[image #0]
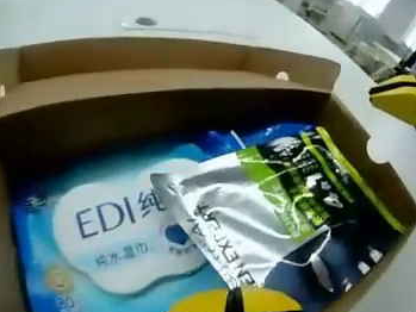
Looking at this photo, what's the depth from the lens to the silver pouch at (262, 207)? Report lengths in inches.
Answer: Depth: 5.7 in.
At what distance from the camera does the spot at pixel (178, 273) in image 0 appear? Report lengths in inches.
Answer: It's about 5.3 in away.
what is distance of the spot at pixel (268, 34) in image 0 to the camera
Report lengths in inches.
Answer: The depth is 21.9 in.
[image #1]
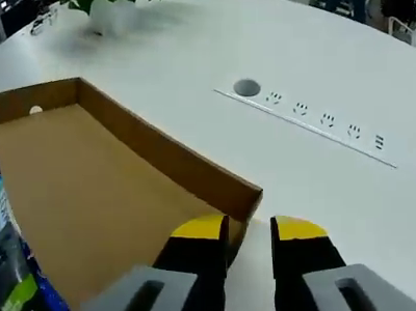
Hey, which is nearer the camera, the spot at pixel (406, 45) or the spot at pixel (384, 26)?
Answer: The spot at pixel (406, 45), it seems.
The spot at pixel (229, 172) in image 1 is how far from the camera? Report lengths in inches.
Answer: 7.1 in.
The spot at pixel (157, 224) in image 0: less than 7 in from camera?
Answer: Yes.
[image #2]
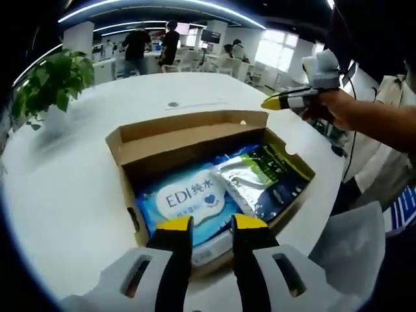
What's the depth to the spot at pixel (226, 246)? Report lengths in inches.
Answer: Estimated at 6.2 in.
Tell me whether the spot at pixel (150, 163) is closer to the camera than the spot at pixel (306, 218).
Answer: Yes.
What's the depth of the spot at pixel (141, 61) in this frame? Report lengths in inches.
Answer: Estimated at 75.5 in.
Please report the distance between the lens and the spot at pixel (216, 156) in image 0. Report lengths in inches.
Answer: I'd say 7.0 in.
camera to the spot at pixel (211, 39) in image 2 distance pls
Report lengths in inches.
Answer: I'd estimate 106.5 in.
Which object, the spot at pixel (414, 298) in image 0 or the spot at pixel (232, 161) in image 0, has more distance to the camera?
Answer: I think the spot at pixel (414, 298) in image 0.
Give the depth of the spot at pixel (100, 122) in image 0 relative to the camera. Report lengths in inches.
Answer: I'd estimate 5.7 in.
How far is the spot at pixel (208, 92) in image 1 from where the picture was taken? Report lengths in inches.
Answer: I'd say 12.4 in.
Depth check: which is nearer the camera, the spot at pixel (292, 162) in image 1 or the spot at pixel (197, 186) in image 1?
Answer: The spot at pixel (197, 186) in image 1, by the look of it.
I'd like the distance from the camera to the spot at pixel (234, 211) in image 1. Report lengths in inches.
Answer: It's 7.5 in away.
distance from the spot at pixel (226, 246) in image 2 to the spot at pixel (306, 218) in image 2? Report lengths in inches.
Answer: Just about 8.3 in.
